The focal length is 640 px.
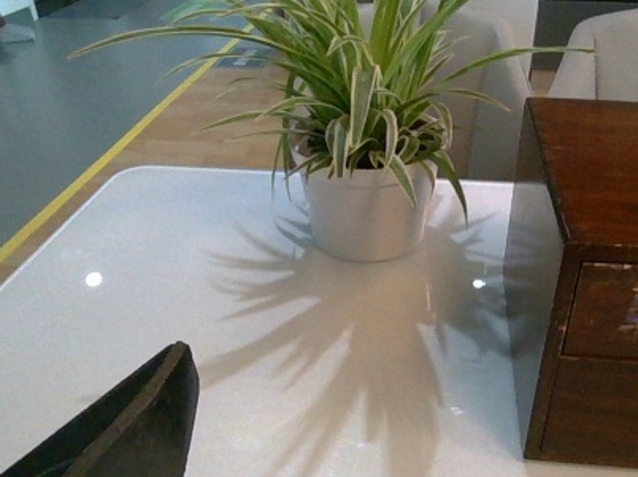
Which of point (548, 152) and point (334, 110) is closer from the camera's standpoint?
point (548, 152)

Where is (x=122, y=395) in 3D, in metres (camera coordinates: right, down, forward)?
(-0.026, 0.021, 0.087)

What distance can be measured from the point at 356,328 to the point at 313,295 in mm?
74

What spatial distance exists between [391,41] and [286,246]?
0.279 meters

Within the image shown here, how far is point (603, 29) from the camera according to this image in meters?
1.096

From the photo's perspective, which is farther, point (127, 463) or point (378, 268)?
point (378, 268)

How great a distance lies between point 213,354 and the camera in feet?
2.070

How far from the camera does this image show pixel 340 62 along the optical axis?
2.036 ft

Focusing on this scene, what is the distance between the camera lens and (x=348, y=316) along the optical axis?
26.29 inches

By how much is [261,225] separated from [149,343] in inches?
9.54

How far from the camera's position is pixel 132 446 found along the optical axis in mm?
82

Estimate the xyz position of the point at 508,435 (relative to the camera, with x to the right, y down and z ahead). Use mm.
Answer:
(158, 164, 513)

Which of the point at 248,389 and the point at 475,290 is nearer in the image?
the point at 248,389

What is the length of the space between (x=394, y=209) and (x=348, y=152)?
0.525 feet

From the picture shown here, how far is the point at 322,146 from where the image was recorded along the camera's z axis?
0.692m

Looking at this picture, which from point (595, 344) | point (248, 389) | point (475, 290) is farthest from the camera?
point (475, 290)

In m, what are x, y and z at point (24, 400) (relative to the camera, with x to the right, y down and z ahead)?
(-0.262, 0.145, 0.594)

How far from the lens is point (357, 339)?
635 millimetres

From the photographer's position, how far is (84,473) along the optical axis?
0.241 ft

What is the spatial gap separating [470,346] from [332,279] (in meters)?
0.182

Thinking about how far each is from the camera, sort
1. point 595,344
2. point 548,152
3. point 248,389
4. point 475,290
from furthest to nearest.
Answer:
point 475,290 → point 248,389 → point 548,152 → point 595,344

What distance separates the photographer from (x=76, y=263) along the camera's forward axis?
78.5cm
